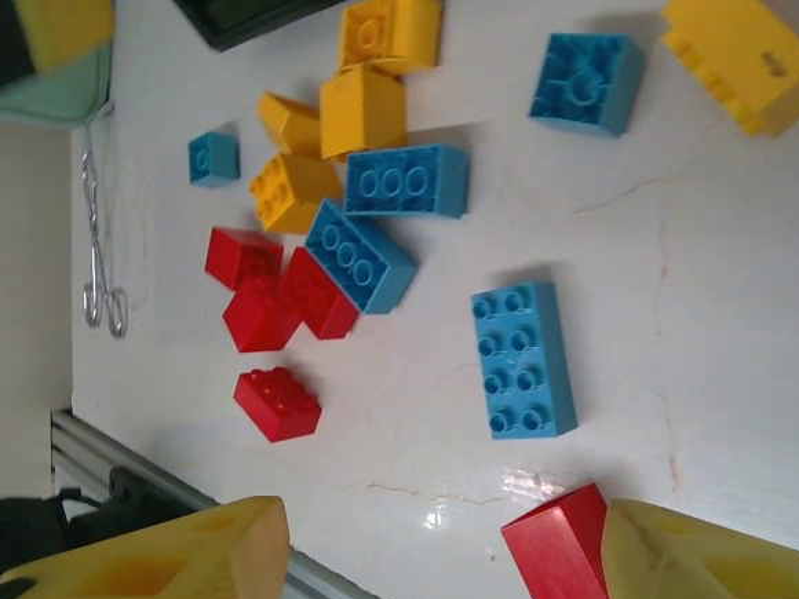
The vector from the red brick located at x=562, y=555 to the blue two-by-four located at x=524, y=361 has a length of 3 inches.
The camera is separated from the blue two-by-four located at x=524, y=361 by 9 inches.
